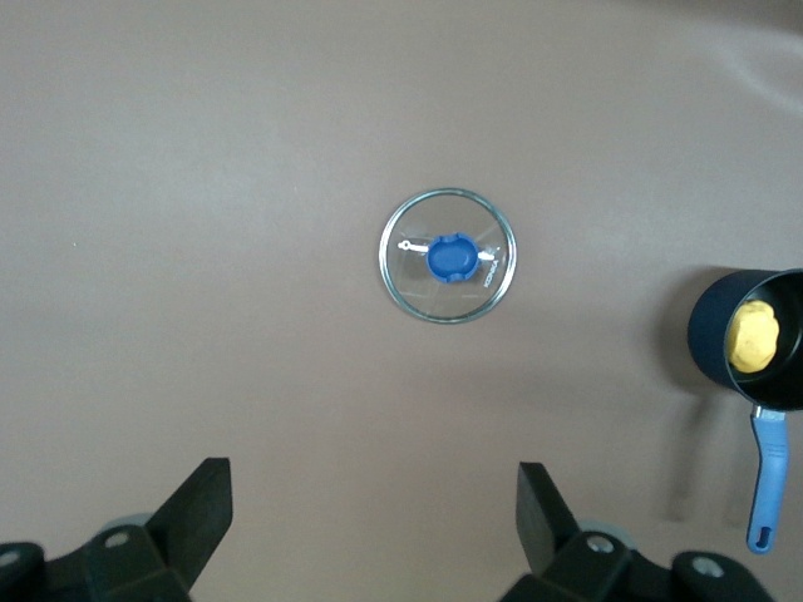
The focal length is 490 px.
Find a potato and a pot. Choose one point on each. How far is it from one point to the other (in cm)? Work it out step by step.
Potato: pixel (755, 340), depth ≈ 59.5 cm
Pot: pixel (709, 345), depth ≈ 59.2 cm
Difference across the image ≈ 6.0 cm
Depth difference = 59.5 - 59.2 = 0.3 cm
Distance = √(difference across the image² + depth difference²) = √(6.0² + 0.3²) = 6.0 cm
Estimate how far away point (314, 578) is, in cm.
66.5
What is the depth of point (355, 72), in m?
0.597
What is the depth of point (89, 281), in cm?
61.5
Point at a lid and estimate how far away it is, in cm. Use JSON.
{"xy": [447, 256], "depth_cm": 57.8}
